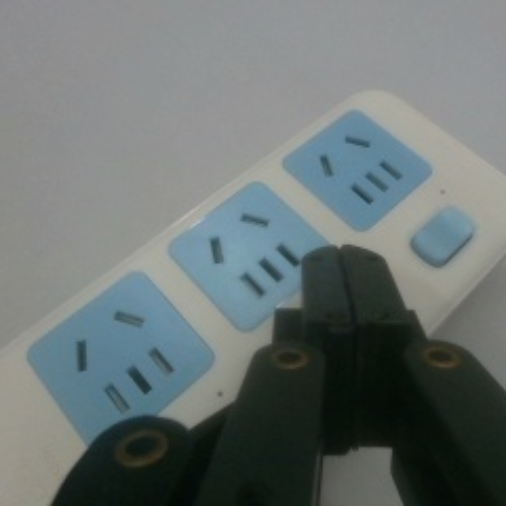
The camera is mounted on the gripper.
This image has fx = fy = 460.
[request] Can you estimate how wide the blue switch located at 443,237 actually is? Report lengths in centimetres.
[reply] approximately 1.2 centimetres
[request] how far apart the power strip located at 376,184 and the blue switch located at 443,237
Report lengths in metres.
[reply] approximately 0.025 metres
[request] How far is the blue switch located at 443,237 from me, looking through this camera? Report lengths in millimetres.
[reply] approximately 128 millimetres
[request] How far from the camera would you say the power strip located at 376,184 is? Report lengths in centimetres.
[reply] approximately 13.6 centimetres
